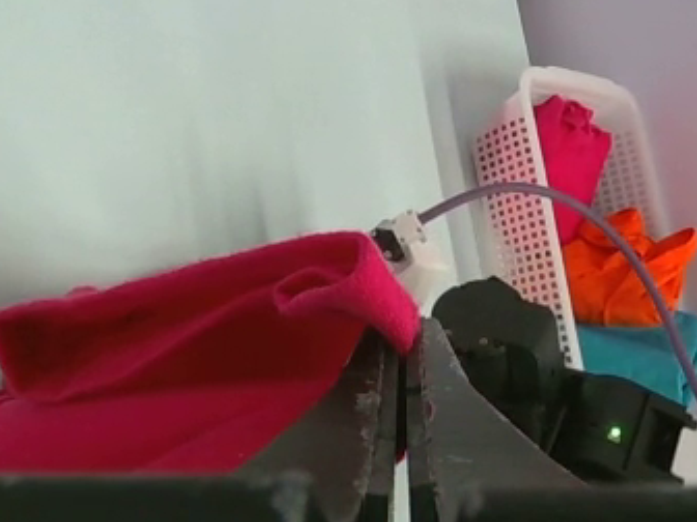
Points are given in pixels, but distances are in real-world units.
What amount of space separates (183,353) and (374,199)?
0.575m

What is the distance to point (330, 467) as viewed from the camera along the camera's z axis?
8.1 cm

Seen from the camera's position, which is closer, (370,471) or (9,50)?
(370,471)

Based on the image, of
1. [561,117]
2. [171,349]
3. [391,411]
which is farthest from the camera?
[561,117]

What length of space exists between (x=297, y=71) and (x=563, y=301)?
326 mm

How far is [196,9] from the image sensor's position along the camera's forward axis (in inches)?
25.58

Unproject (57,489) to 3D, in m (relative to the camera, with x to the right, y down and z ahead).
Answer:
(-0.012, 0.010, 0.036)

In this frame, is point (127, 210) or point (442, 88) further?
point (442, 88)

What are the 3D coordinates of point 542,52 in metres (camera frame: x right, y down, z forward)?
(0.255, -0.274, 1.041)

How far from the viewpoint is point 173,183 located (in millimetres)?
606

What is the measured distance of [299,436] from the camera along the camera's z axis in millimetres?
91

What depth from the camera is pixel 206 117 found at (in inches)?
25.13

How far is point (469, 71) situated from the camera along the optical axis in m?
0.904

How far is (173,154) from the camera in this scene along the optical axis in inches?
24.05

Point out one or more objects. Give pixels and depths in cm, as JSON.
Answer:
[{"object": "cloth", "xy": [158, 355], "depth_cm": 19.2}]

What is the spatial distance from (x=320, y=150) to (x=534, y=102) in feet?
0.876

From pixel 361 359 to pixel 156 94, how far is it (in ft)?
1.742

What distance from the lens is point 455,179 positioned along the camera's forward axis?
84.6 cm
